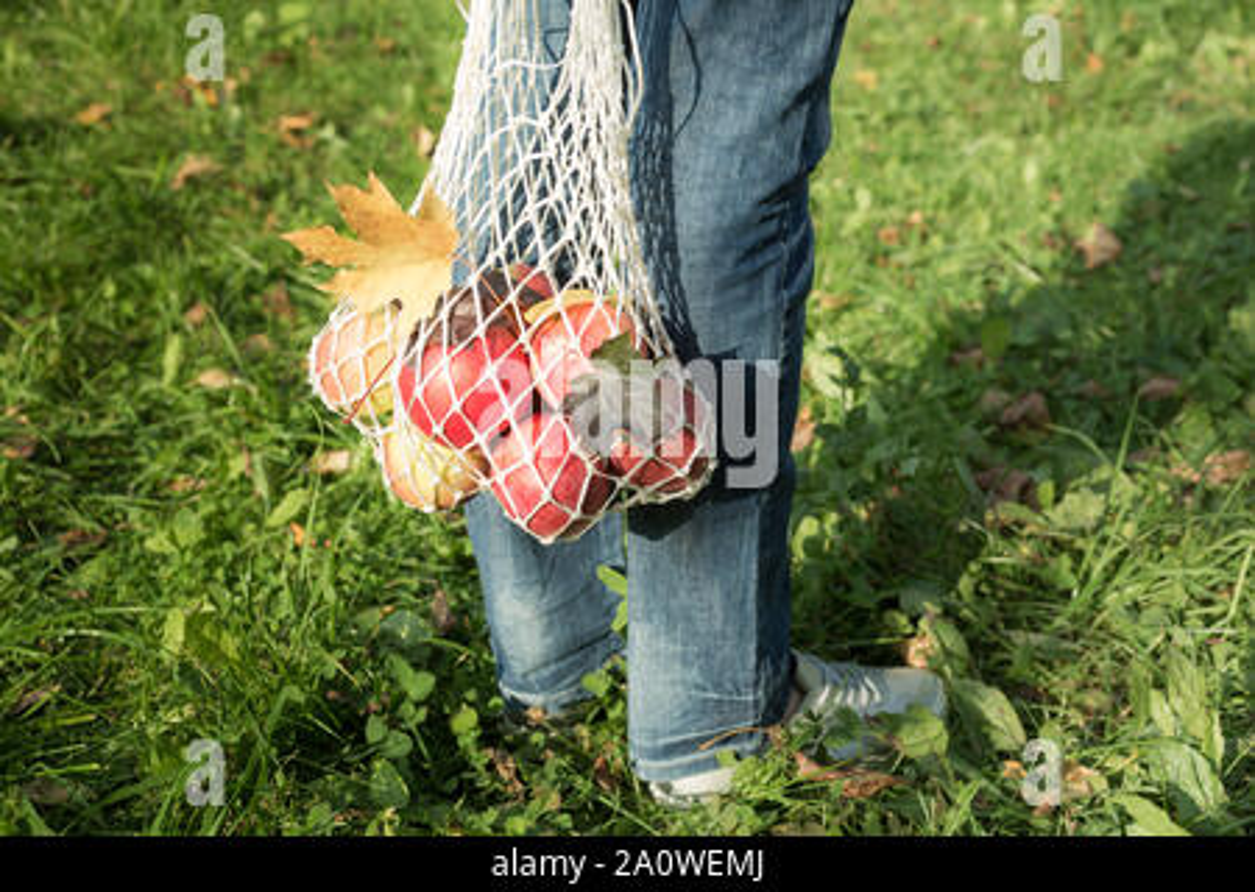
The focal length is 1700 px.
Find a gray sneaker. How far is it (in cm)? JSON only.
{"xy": [824, 709], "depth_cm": 116.8}
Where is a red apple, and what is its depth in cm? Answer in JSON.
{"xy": [467, 388], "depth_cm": 93.3}
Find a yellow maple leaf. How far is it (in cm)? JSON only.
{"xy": [386, 252], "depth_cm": 94.6}
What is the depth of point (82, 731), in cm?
116.3
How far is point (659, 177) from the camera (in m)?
0.98
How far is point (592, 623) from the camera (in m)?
1.21
